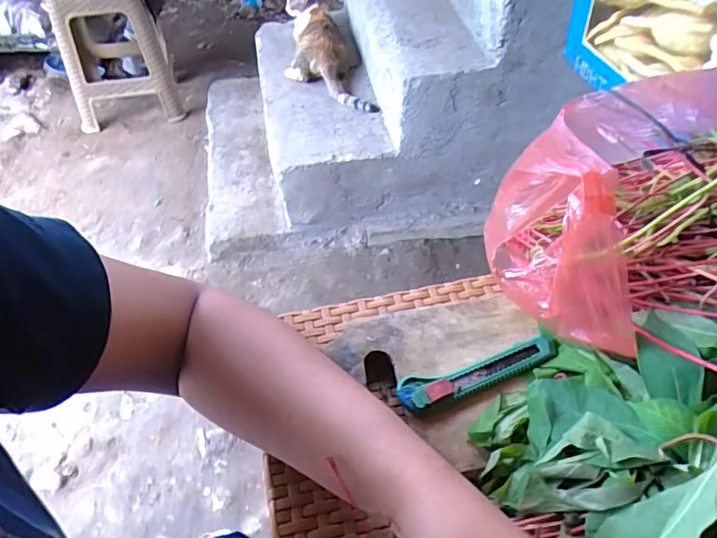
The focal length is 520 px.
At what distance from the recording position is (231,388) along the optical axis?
37.4 cm

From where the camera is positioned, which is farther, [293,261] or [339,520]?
[293,261]

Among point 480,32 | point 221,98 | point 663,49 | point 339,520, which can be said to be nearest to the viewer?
point 339,520

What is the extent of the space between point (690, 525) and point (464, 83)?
1.16 metres

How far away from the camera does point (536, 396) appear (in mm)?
407

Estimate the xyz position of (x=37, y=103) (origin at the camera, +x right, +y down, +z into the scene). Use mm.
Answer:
(-1379, -710, 2247)

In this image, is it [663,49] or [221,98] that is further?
[221,98]

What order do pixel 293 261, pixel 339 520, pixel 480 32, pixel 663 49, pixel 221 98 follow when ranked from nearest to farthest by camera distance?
pixel 339 520 < pixel 663 49 < pixel 480 32 < pixel 293 261 < pixel 221 98

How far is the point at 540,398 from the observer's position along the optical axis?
40.7 cm

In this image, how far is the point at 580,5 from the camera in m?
0.98

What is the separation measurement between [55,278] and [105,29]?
251.8 centimetres

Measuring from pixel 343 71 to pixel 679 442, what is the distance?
5.134 ft

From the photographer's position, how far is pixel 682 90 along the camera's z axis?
425 millimetres

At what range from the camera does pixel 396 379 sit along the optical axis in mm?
445

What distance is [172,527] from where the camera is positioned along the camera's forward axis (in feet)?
3.55

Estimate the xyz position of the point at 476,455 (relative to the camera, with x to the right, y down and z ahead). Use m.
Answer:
(0.091, 0.144, 0.405)

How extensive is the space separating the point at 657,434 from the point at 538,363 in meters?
0.12

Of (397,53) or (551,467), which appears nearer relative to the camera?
(551,467)

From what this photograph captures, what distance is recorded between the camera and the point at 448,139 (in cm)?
139.0

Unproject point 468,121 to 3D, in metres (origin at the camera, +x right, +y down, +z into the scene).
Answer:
(0.285, -0.380, 1.351)

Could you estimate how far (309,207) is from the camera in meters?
1.50

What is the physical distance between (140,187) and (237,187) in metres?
0.41

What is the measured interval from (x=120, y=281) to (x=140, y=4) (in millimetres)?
1848
